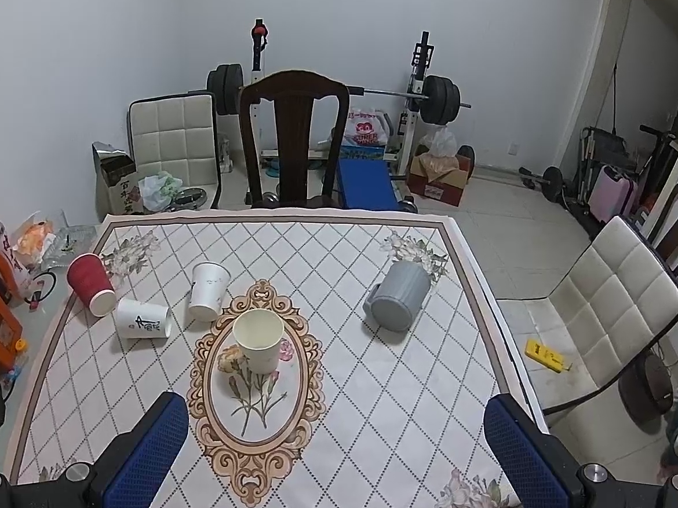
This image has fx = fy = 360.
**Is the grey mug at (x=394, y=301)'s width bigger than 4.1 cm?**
yes

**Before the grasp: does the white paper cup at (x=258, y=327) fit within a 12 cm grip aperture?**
yes

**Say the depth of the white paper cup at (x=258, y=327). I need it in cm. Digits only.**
50.5

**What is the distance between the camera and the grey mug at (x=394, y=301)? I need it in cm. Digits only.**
57.8

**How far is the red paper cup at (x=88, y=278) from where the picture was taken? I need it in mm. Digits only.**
560

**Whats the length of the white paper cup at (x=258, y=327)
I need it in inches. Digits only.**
3.9

